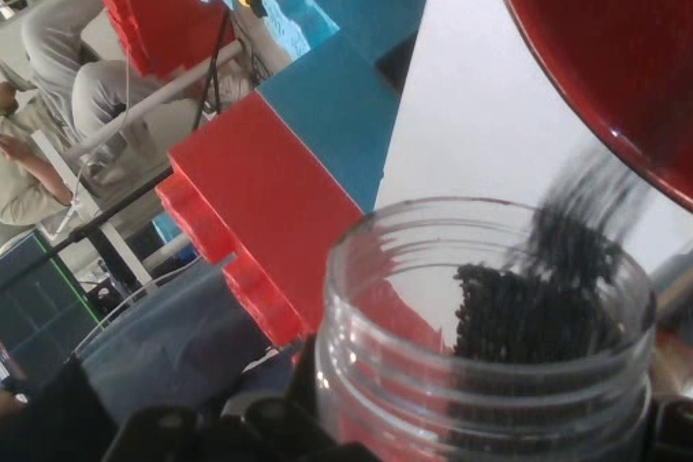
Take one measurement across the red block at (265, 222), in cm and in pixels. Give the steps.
Physical span ≈ 18.4 cm
Edges: (217, 261), (328, 173)
Span in the image = √((328 - 217)² + (261 - 173)²) = 142 px
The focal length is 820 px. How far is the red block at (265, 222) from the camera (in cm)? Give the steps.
Depth = focal length · physical span / span in the image = 820 · 18.4 / 142 = 106.3 cm
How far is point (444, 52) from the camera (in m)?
0.413
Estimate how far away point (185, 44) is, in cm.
236.8
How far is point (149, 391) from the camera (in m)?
1.139
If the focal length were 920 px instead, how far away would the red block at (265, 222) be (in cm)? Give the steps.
Depth = focal length · physical span / span in the image = 920 · 18.4 / 142 = 119.2 cm
